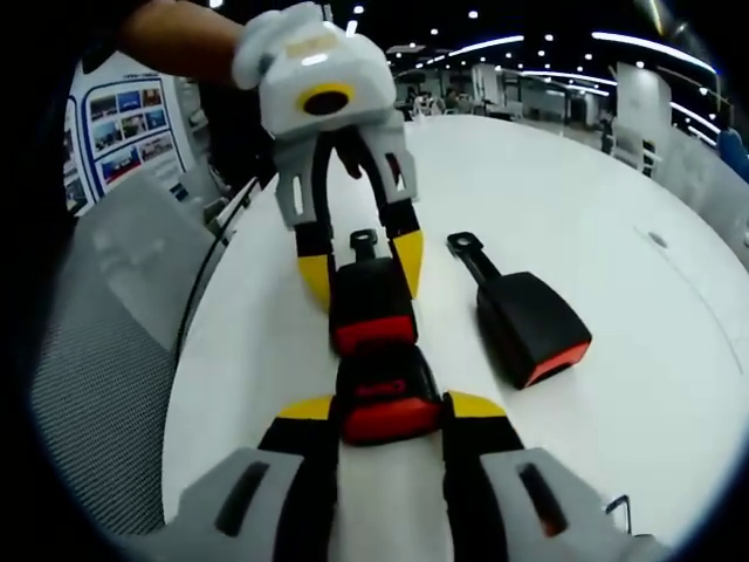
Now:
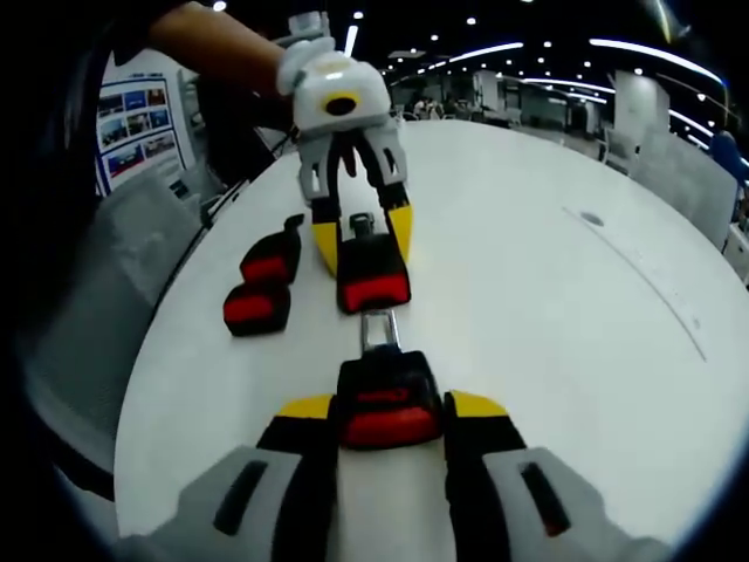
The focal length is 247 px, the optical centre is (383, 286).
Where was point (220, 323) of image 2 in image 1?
hidden
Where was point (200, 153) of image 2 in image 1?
[201, 155]
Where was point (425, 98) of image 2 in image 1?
[424, 93]
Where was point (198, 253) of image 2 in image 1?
[220, 278]
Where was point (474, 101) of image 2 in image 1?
[475, 95]
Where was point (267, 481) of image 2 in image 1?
on the gripper
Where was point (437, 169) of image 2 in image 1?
[498, 172]
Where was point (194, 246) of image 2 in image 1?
[211, 263]
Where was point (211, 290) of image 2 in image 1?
[261, 347]
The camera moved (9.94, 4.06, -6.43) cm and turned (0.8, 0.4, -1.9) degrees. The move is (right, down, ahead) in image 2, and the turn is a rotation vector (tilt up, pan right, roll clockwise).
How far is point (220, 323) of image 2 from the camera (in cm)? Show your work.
In image 1: hidden, so can't triangulate
Estimated depth ≈ 19.0 cm
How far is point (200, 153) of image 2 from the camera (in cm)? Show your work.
In image 1: (201, 155)
Lens distortion: too large to triangulate
Estimated depth ≈ 161.7 cm
